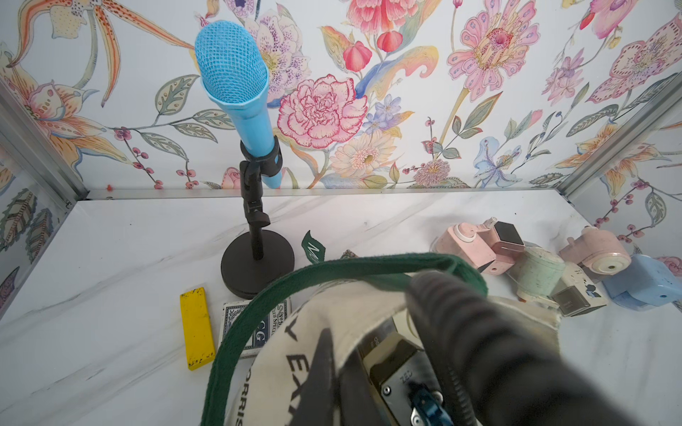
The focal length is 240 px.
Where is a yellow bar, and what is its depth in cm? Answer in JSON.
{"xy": [196, 326], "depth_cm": 30.7}
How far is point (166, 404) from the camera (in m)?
0.26
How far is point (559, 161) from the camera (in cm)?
63.3
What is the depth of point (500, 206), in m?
0.58
